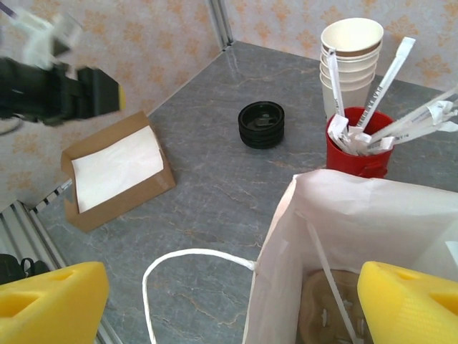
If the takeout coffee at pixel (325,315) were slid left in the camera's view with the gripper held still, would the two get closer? yes
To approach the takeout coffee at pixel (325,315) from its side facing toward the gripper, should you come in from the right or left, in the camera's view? left
